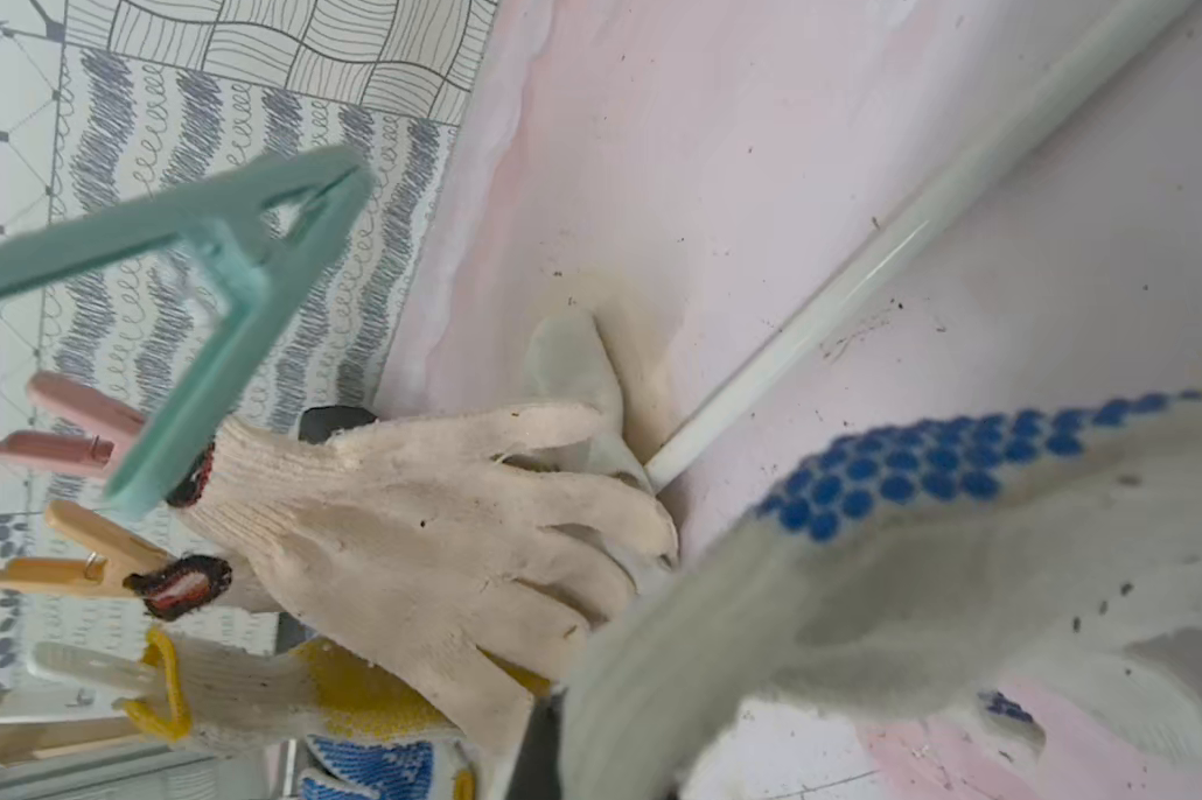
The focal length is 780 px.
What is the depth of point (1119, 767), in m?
0.21
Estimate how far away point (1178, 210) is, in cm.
21.0
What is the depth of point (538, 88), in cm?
50.9
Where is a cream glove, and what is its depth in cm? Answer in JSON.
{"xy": [404, 540], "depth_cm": 31.8}
